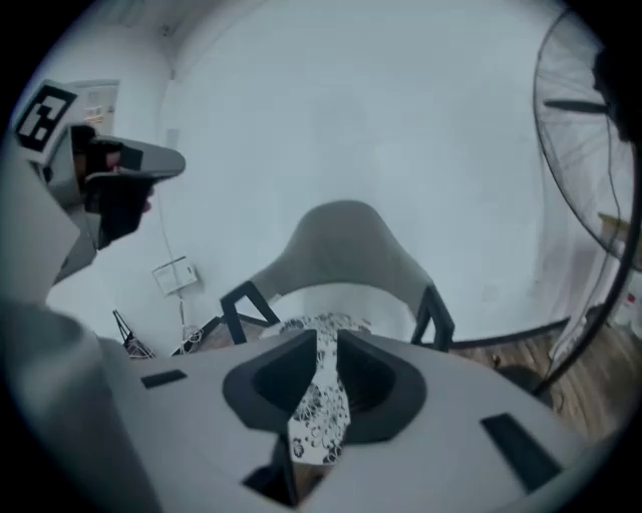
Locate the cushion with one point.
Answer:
(319,406)

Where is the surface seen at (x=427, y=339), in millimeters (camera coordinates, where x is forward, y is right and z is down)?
(662, 551, 445)

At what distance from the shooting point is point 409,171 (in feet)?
1.459

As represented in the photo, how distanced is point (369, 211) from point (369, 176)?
0.153 meters

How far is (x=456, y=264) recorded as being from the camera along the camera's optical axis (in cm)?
49.5

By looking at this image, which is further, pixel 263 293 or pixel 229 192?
pixel 229 192

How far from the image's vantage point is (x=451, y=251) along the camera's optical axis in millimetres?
488

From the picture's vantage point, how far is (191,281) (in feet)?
3.136

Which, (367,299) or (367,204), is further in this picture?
(367,299)

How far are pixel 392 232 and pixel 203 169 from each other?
1155 mm

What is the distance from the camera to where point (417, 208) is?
1.580 ft

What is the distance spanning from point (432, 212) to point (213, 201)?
1158 millimetres

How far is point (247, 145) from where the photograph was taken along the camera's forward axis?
1.939 feet

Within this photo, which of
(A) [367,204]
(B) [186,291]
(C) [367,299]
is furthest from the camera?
(B) [186,291]

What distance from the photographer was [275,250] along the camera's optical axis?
765 mm

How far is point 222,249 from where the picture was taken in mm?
925

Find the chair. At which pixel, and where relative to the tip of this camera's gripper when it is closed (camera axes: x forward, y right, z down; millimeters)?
(346,245), offset (394, 79, -88)

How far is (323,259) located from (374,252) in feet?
0.576

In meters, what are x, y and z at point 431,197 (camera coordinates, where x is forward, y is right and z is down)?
(0.450, 0.376, -0.206)
